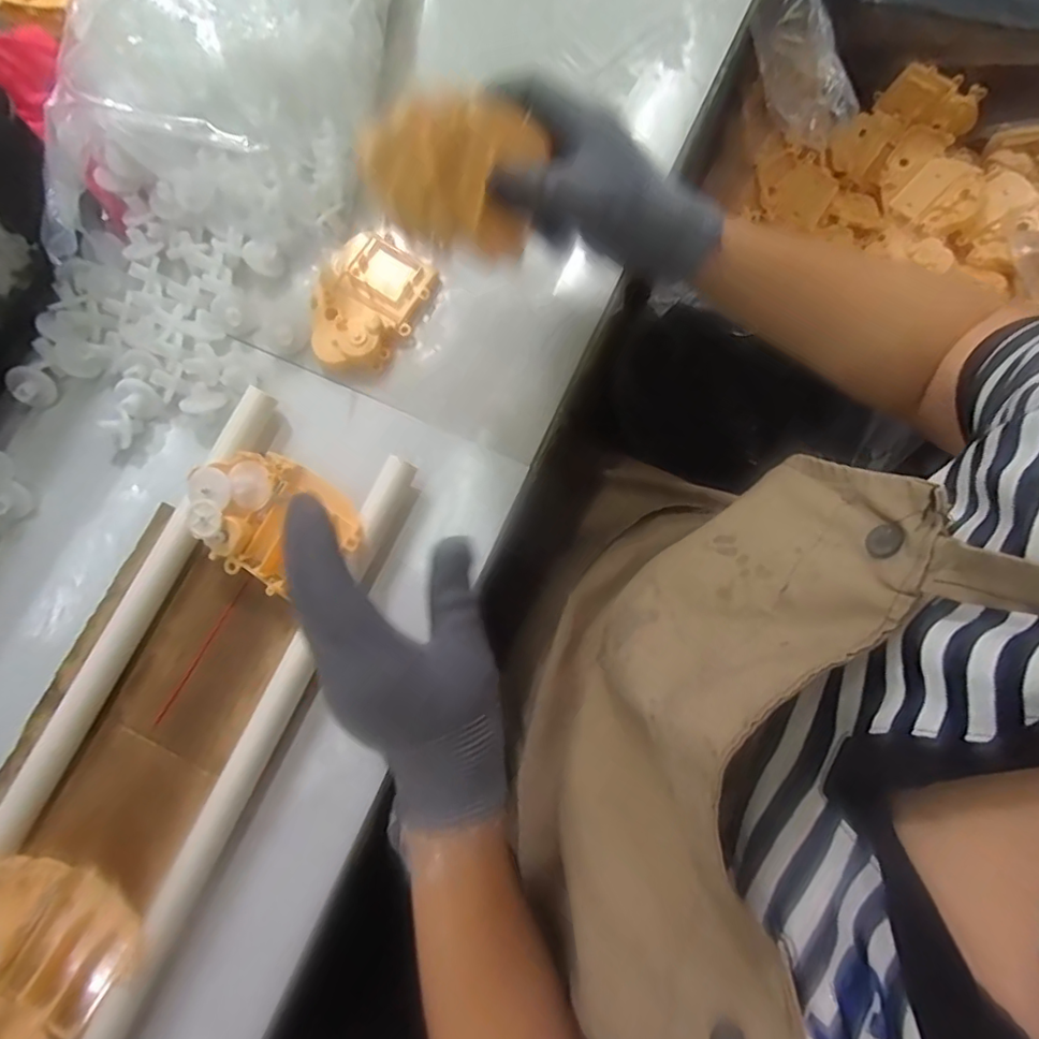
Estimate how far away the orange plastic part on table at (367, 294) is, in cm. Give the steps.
Edges: (408, 248), (321, 366)
Real size ≈ 9.9 cm
Apparent size = √((408 - 321)² + (366 - 248)²) = 147 px
Focal length ≈ 600 px
Depth = focal length × real size / apparent size = 600 × 9.9 / 147 = 40.4 cm
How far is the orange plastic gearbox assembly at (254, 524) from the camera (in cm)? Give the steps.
Edges: (188, 525), (361, 525)
Real size ≈ 10.2 cm
Apparent size = 361 - 188 = 173 px
Depth = focal length × real size / apparent size = 600 × 10.2 / 173 = 35.4 cm
